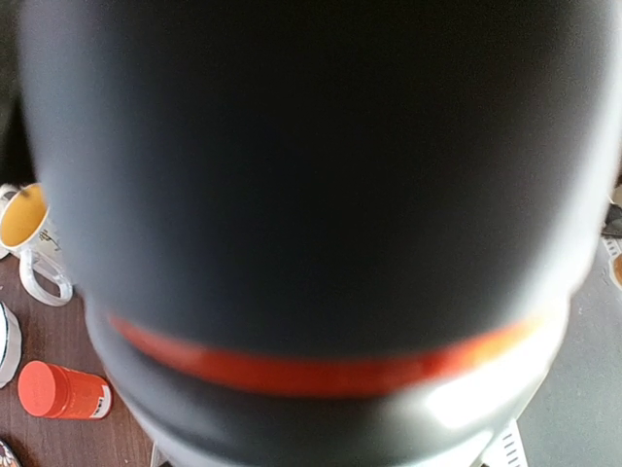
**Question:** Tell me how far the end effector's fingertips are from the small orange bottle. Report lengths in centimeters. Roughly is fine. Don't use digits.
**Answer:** Twenty-six centimetres

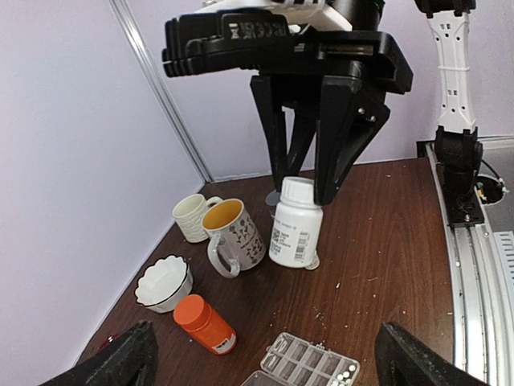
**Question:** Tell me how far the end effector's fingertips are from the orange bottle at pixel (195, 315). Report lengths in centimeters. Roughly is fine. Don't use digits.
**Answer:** Twenty-eight centimetres

